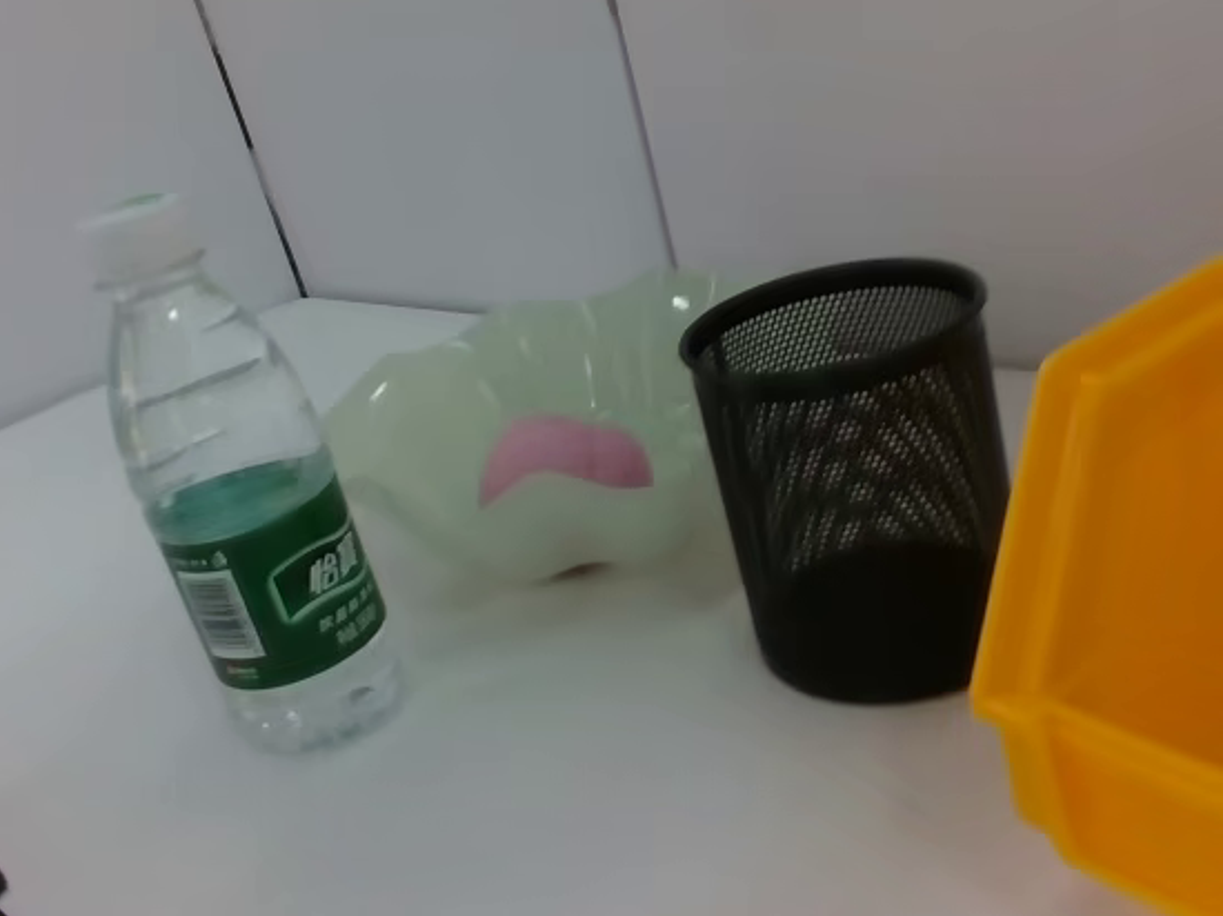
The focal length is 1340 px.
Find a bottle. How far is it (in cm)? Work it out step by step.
Location: (245, 554)
Edge pixels: (115, 209), (351, 737)
Span in the image = sqrt((351 - 115)**2 + (737 - 209)**2) = 578 px
Actual span ~ 17.8 cm
Distance from the camera = focal length * actual span / span in the image = 1340 * 17.8 / 578 = 41.3 cm
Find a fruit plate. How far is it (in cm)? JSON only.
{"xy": [534, 465], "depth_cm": 47.7}
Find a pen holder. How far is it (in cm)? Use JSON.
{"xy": [857, 485], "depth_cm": 35.1}
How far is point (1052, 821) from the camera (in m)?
0.271
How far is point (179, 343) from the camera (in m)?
0.395
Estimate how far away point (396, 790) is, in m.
0.403
